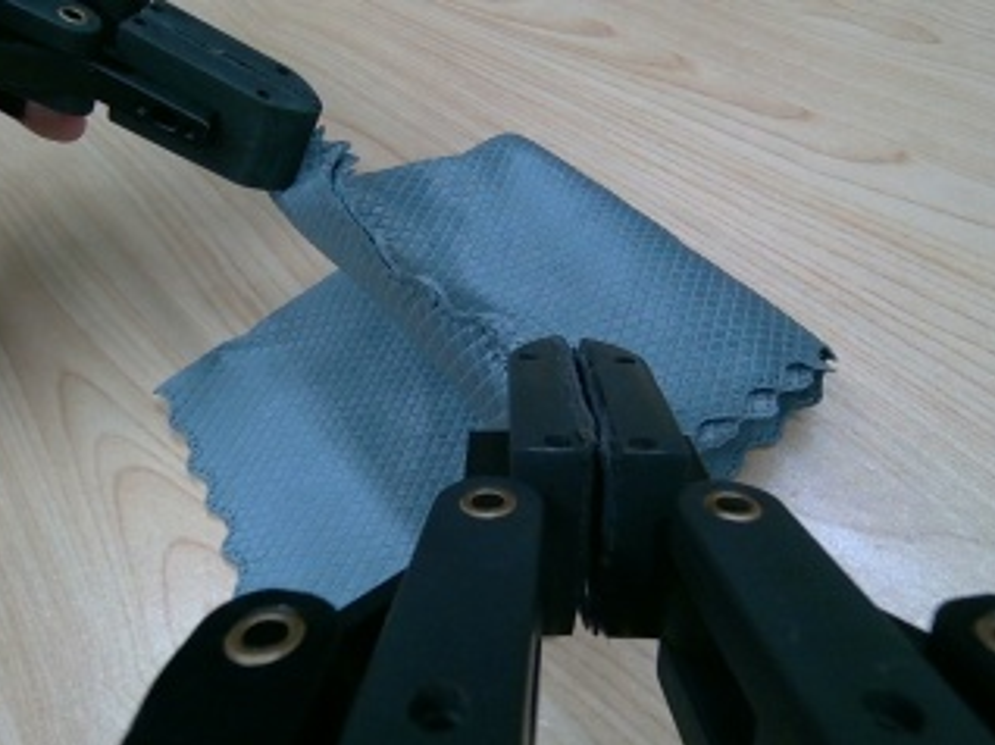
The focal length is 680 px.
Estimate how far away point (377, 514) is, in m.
0.163
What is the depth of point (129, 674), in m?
0.154
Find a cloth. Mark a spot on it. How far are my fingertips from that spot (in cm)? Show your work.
Where the fingertips would meet: at (568, 427), depth ≈ 11.2 cm
Cloth: at (489, 251), depth ≈ 16.5 cm
Forward = object depth − fingertip depth = 16.5 − 11.2 = 5.3 cm
Right of the fingertips ≈ -1.5 cm
Down from the fingertips ≈ -3.9 cm
Straight-line distance = √(forward² + right² + down²) = √(5.3² + (-1.5)² + (-3.9)²) = 6.7 cm
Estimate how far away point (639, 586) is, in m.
0.079
